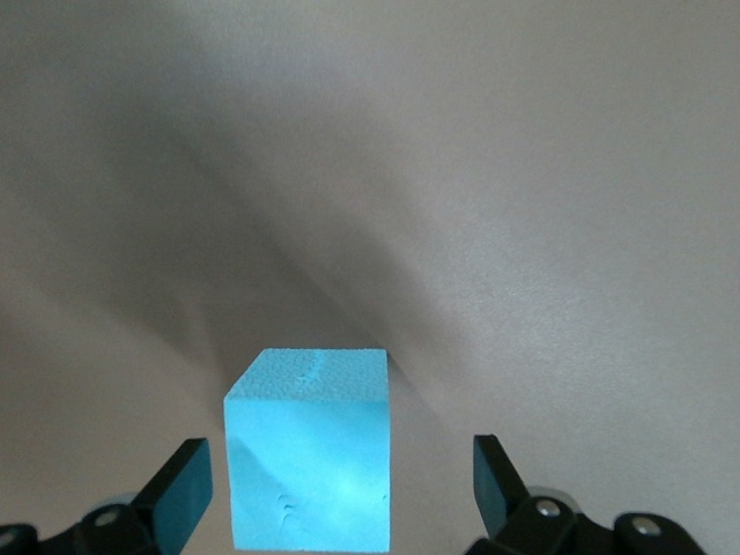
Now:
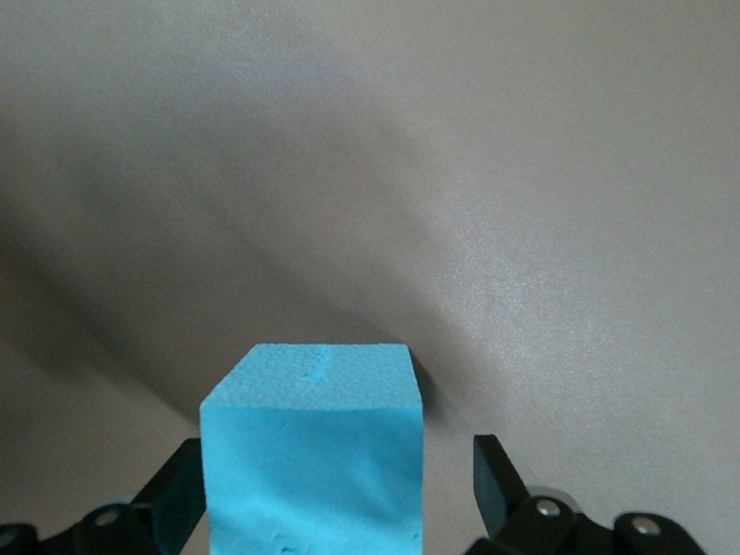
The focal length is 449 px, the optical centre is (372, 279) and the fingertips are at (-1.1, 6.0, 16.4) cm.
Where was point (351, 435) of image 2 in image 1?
[336, 422]
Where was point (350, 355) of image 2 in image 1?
[339, 359]
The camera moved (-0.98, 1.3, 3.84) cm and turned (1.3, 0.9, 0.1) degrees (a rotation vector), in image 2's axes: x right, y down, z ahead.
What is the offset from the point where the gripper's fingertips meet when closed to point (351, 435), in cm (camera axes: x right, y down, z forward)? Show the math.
Match in image 1: (336, 422)
Lens distortion: small
Corrected for the turn = (336, 422) rotated by (-1.3, -0.9, -0.1) degrees = (329, 434)
Disparity in x = 329 - 351 = -22 px
Pixels from centre = 329 - 372 = -43 px
Depth = (focal length * move right - pixels from centre * move ahead) / disparity = (449 * (-0.98) - (-43) * 3.84) / (-22) = (-440.02 - (-165.12)) / (-22) = -274.9 / (-22) = 12.5 cm
Right of the camera = (x - centre x) * depth / focal length = (351 - 372) * 12.5 / 449 = -0.6 cm
Down from the camera = (y - centre y) * depth / focal length = (435 - 279) * 12.5 / 449 = 4.3 cm
Offset = (right, down, depth) - fingertips = (-0.6, 4.3, 12.5) - (-1.1, 6.0, 16.4) = (0.5, -1.7, -3.9) cm
Between the fingers? no
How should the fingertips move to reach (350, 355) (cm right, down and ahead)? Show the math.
Match in image 1: (339, 359)
Lens distortion: small
Corrected for the turn = (339, 359) rotated by (-1.3, -0.9, -0.1) degrees = (332, 370)
Disparity in x = 332 - 350 = -18 px
Pixels from centre = 332 - 372 = -40 px
Depth = (focal length * move right - pixels from centre * move ahead) / disparity = (449 * (-0.98) - (-40) * 3.84) / (-18) = (-440.02 - (-153.6)) / (-18) = -286.42 / (-18) = 15.9 cm
Right of the camera = (x - centre x) * depth / focal length = (350 - 372) * 15.9 / 449 = -0.8 cm
Down from the camera = (y - centre y) * depth / focal length = (355 - 279) * 15.9 / 449 = 2.7 cm
Offset = (right, down, depth) - fingertips = (-0.8, 2.7, 15.9) - (-1.1, 6.0, 16.4) = (0.3, -3.3, -0.5) cm
Between the fingers? no
